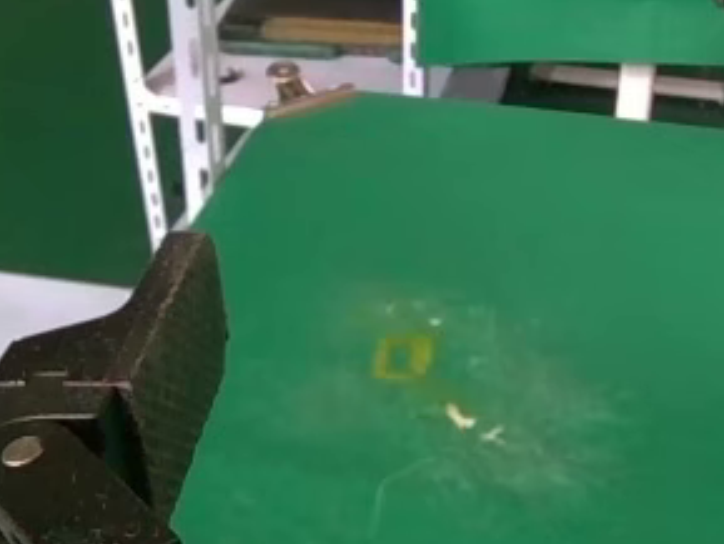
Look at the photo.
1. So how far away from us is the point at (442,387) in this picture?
58.1 centimetres
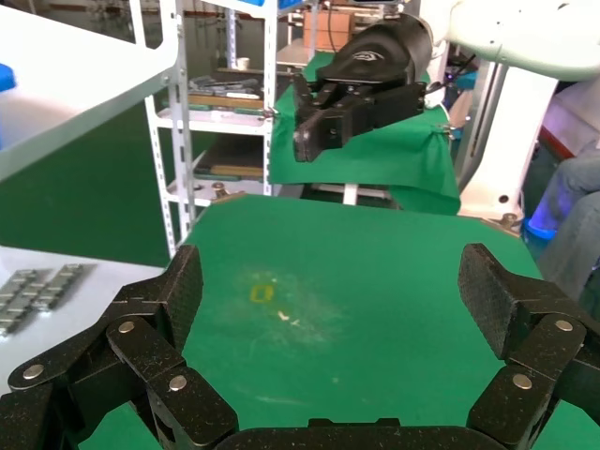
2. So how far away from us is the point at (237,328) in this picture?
55.1 centimetres
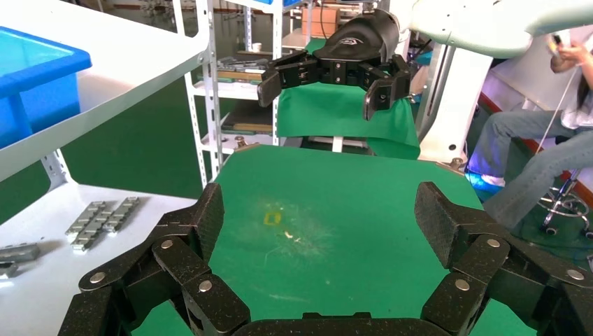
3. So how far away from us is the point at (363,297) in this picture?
46.4 centimetres
